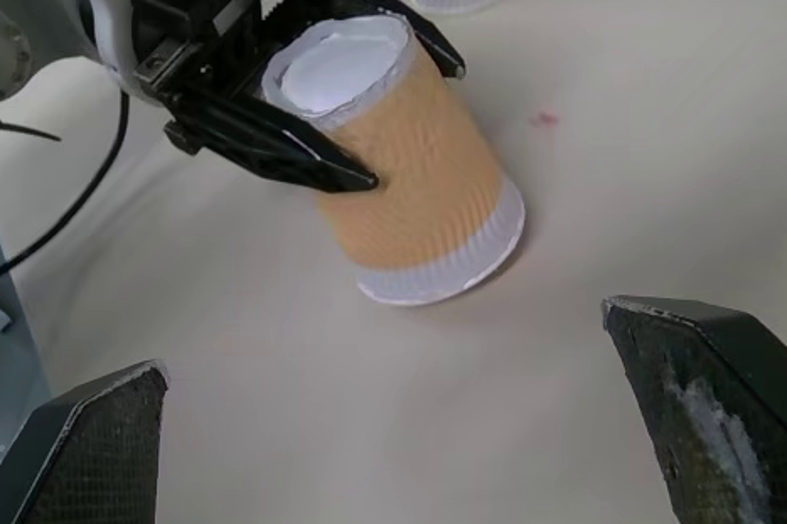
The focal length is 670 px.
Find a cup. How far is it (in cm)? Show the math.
Pixel: (428, 184)
Edge pixels: (327, 19), (466, 291)
Size in pixels = √((466 − 327)² + (291 − 19)²) = 305 px
Real size ≈ 11.3 cm
Depth = focal length × real size ÷ size in pixels = 670 × 11.3 ÷ 305 = 24.8 cm
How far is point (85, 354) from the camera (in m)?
0.325
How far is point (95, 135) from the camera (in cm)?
42.0
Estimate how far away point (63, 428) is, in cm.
7.3
